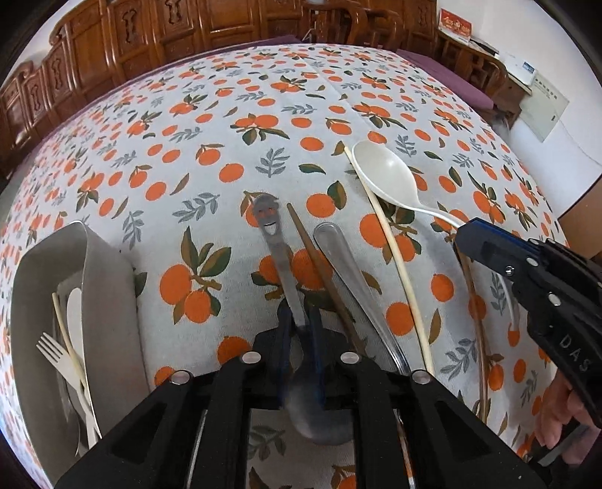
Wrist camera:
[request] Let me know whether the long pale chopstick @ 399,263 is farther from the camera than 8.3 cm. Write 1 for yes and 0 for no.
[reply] 1
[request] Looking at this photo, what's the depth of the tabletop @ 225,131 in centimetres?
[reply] 20.0 cm
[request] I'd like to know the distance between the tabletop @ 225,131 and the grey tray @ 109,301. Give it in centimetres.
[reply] 18.6 cm
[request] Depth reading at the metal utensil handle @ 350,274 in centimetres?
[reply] 14.1 cm
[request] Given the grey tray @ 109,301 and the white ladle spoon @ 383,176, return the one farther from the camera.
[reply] the white ladle spoon
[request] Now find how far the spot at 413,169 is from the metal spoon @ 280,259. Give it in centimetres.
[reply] 15.0 cm
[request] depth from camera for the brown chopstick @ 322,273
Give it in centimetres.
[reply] 14.2 cm
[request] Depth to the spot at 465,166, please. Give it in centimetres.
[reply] 19.9 cm
